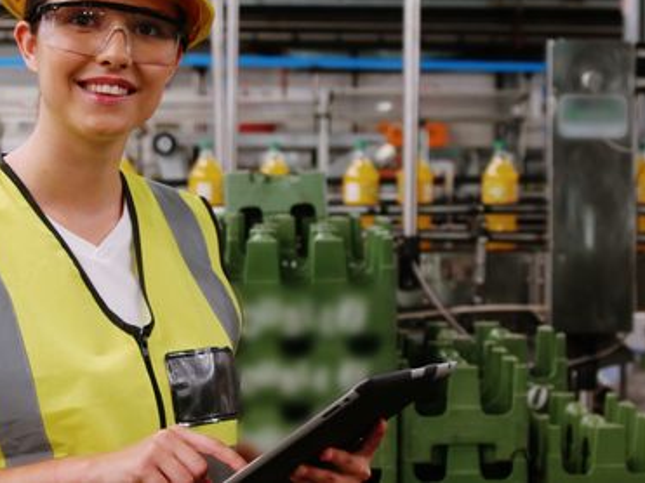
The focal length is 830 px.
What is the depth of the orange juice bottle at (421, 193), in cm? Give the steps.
Edge pixels: (419, 156), (419, 229)
Real size ≈ 39.2 cm
Size in the image = 229 − 156 = 73 px
Depth = focal length × real size ÷ size in the image = 830 × 39.2 ÷ 73 = 445.7 cm
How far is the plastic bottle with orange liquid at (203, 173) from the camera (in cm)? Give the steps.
Edge pixels: (209, 146), (209, 203)
Real size ≈ 27.6 cm
Size in the image = 203 − 146 = 57 px
Depth = focal length × real size ÷ size in the image = 830 × 27.6 ÷ 57 = 401.9 cm
